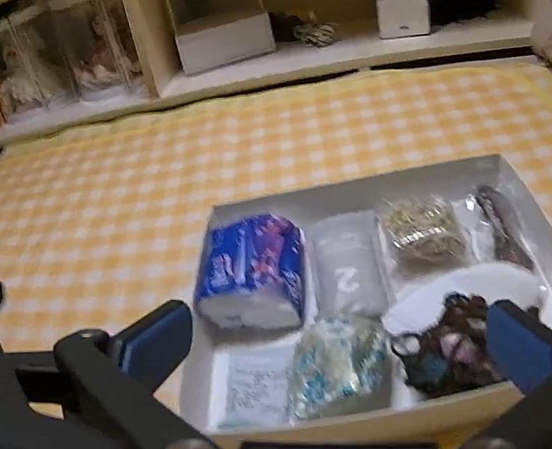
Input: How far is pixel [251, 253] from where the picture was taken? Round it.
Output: Maybe 46 cm.
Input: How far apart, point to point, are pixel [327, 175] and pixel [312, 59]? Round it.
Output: I get 30 cm.
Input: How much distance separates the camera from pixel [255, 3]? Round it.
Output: Approximately 89 cm.
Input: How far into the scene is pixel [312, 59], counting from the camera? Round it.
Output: That's 83 cm.
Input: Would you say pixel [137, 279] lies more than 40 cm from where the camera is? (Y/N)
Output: Y
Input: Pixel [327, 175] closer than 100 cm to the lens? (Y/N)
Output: Y
